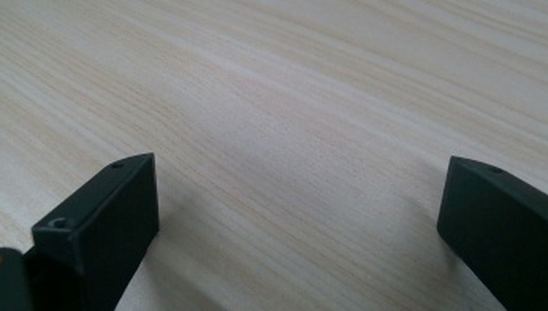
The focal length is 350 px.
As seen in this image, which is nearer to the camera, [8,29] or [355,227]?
[355,227]

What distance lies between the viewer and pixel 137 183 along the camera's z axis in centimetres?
7.5

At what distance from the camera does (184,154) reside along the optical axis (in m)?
0.116

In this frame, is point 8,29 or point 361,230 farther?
point 8,29

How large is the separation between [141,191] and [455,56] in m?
0.130

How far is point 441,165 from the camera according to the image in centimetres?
11.9

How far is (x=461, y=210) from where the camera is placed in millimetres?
83

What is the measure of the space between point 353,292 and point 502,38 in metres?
0.123

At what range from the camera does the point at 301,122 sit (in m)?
0.124

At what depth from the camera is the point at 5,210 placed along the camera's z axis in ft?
0.344

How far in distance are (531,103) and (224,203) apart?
0.392 feet

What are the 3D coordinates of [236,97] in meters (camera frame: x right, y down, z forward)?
(-0.014, -0.022, 0.127)

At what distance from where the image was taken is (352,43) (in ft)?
0.463

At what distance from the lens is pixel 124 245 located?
7.0 cm

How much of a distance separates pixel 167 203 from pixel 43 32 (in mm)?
94

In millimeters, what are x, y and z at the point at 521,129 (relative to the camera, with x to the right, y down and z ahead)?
(89, -9, 126)

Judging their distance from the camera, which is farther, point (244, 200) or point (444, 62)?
point (444, 62)

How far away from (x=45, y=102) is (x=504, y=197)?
0.471ft

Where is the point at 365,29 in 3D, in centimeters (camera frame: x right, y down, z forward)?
(3.8, -5.3, 14.5)

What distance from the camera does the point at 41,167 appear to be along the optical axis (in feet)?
0.367

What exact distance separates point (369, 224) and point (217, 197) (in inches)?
1.91
